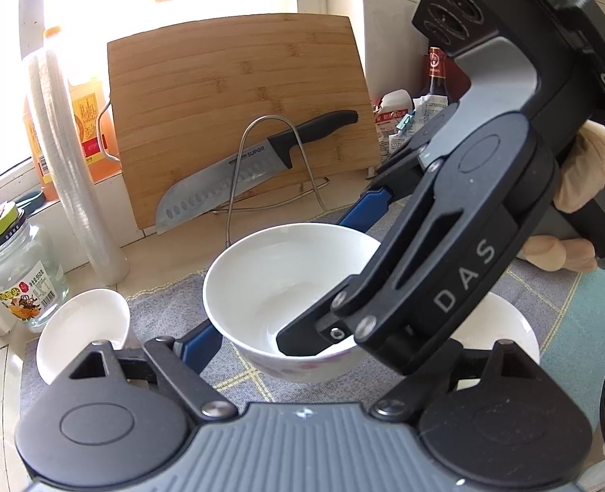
<question>how much further back is the surface at (206,266) compared to the surface at (485,121)
(in mm) Answer in JSON.</question>
<answer>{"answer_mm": 247}</answer>
<question>how much further back is the surface at (157,205) compared to the surface at (485,136)
(in mm) Answer in JSON.</question>
<answer>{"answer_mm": 228}</answer>
<question>From the camera, how far is the surface at (323,84)? (in mm) Answer in JSON.</question>
<answer>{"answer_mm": 361}</answer>
